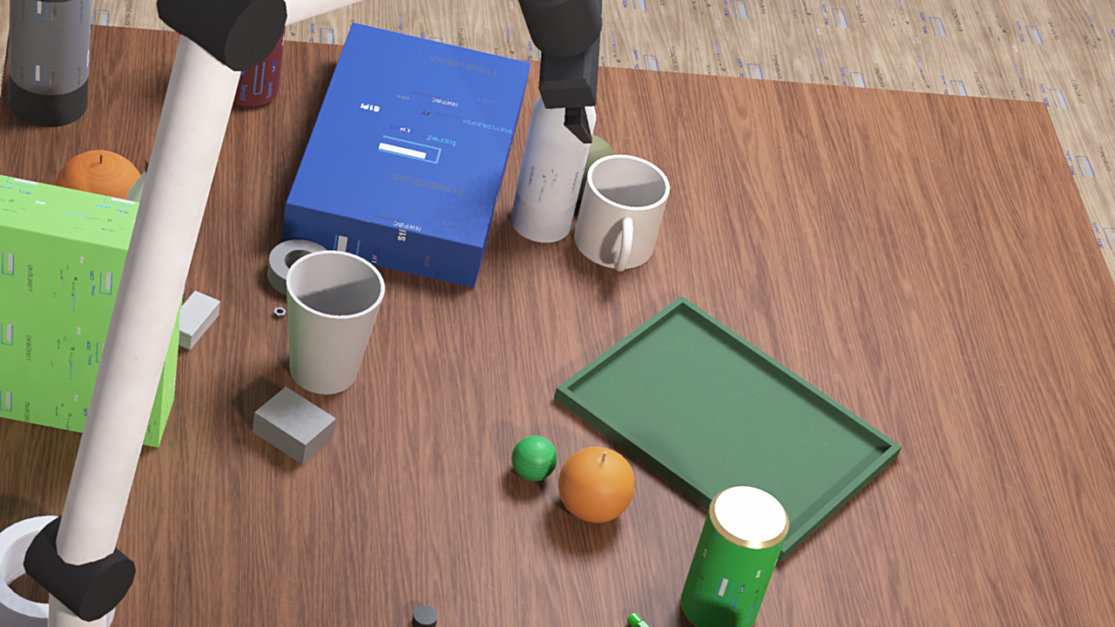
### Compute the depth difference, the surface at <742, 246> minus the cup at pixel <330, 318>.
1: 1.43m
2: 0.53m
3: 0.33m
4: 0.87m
3

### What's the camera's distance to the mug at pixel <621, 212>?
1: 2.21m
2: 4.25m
1

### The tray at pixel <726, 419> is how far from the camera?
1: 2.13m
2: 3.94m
1

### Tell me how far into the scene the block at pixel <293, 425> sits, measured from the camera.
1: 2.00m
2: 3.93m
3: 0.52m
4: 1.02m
1

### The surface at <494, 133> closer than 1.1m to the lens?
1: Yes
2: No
2

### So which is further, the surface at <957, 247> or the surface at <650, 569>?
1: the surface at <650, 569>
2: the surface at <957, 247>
2

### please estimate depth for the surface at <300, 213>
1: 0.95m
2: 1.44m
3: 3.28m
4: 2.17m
4

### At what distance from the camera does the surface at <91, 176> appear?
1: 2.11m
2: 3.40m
1

